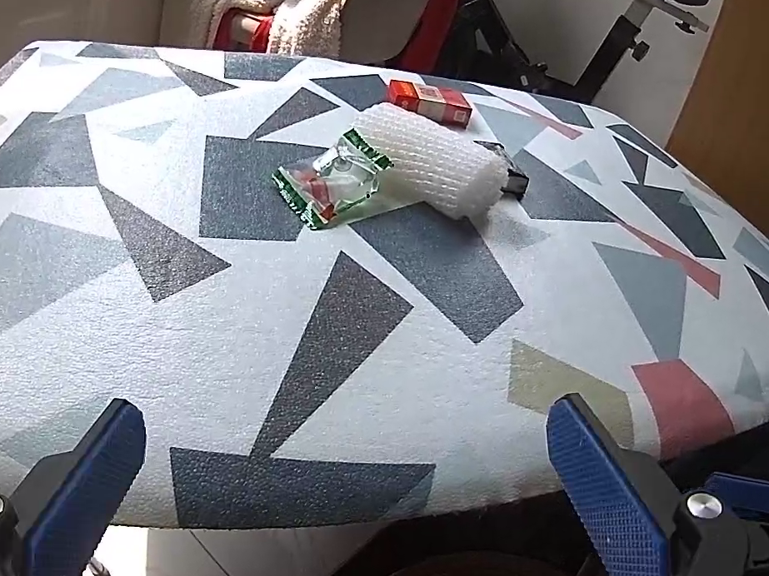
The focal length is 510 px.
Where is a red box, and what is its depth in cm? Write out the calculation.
Pixel: (430, 103)
Opposite edges: (386, 90), (470, 114)
Size in the image = √((470 − 386)² + (114 − 90)²) = 87 px
Real size ≈ 9.7 cm
Distance from the camera = focal length × real size / size in the image = 510 × 9.7 / 87 = 56.9 cm
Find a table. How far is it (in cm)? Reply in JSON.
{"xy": [97, 285], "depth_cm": 27.1}
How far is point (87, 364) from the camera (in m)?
0.228
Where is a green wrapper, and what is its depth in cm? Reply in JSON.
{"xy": [334, 189], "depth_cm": 37.4}
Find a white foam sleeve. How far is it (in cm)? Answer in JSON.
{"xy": [434, 168], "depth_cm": 38.1}
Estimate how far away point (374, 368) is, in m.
0.264
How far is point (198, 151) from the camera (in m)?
0.407
